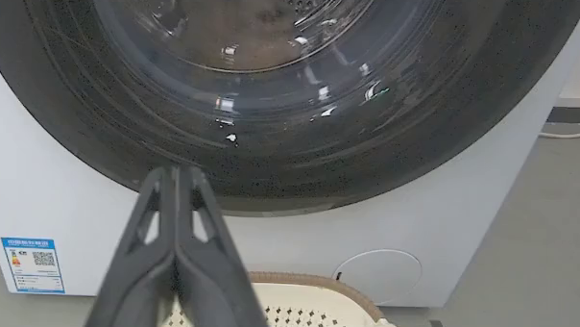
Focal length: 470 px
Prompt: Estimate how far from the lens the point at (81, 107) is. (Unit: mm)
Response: approx. 411 millimetres

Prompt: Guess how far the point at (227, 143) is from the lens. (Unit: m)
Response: approx. 0.458 metres

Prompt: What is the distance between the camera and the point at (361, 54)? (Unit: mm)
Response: approx. 487 millimetres

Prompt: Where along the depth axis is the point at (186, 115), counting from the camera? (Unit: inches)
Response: approx. 18.0 inches

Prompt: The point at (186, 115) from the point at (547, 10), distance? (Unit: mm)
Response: approx. 311 millimetres

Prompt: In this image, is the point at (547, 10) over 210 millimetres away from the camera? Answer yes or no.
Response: yes

